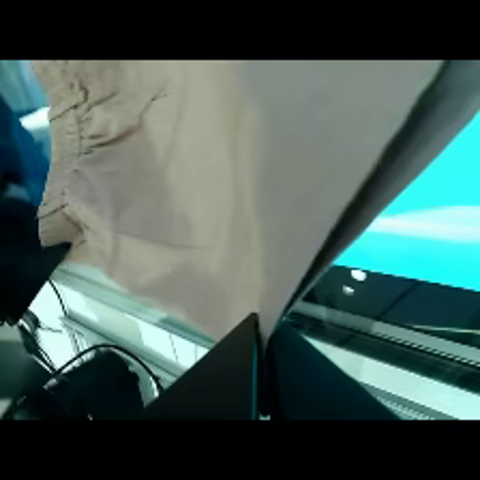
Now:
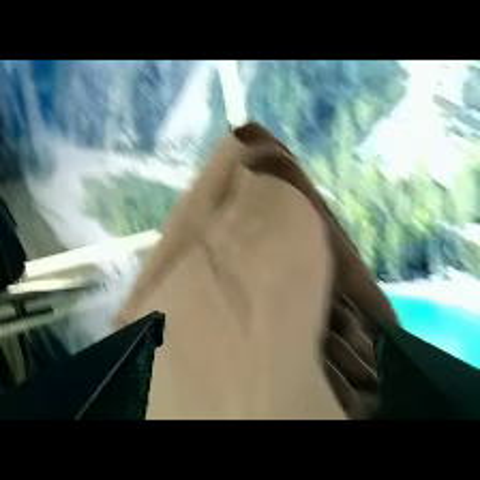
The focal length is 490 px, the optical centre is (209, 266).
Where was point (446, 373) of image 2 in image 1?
on the gripper
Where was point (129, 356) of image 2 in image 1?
on the gripper
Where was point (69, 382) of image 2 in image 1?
on the gripper
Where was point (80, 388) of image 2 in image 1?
on the gripper
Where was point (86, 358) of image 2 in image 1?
on the gripper
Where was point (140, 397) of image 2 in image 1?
on the gripper
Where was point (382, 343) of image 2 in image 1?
on the gripper
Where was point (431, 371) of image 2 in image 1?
on the gripper
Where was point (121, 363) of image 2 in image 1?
on the gripper
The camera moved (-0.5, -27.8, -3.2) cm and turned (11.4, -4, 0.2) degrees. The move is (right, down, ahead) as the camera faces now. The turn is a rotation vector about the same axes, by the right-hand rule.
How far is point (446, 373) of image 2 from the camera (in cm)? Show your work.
In image 1: it moves with the camera, so can't triangulate
Estimated depth ≈ 11.9 cm
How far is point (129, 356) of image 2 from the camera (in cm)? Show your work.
In image 1: it moves with the camera, so can't triangulate
Estimated depth ≈ 13.5 cm
